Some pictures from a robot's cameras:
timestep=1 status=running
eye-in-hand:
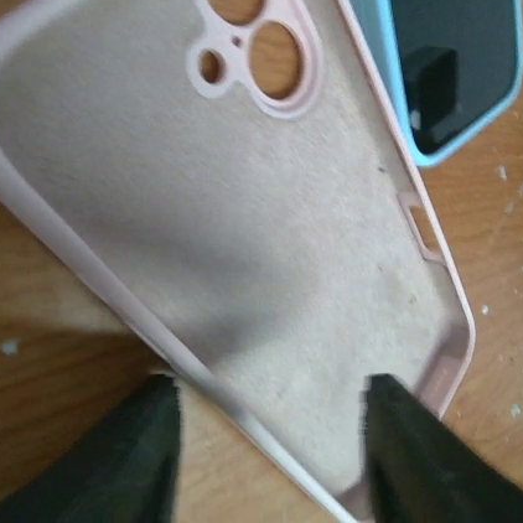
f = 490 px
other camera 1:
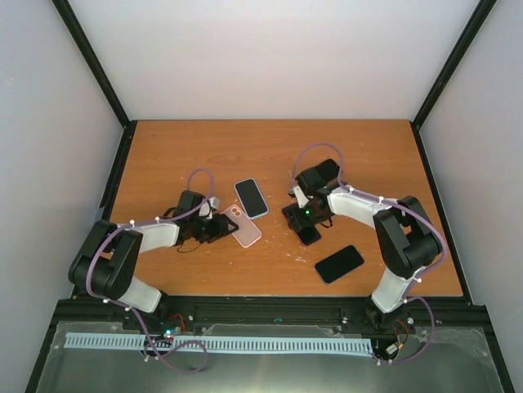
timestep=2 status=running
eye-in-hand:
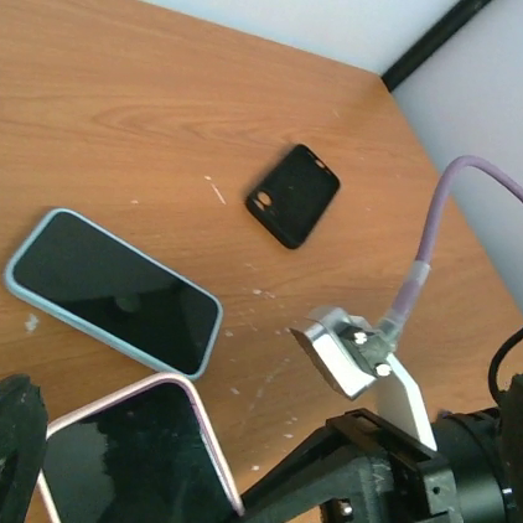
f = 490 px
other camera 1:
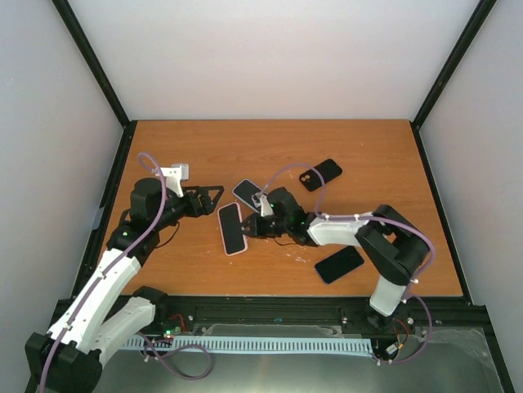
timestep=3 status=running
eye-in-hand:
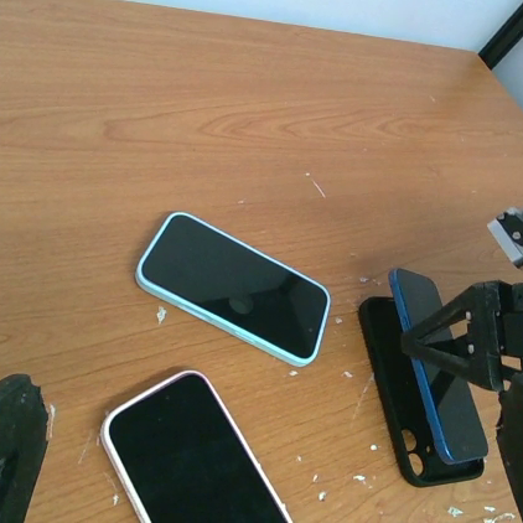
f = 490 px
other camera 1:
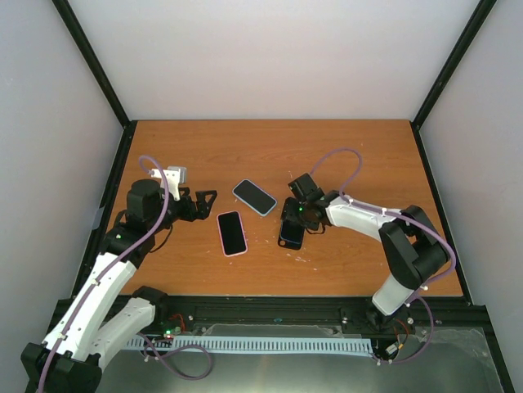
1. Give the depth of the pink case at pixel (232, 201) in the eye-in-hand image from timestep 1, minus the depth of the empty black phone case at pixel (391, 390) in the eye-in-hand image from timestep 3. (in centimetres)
-28.3
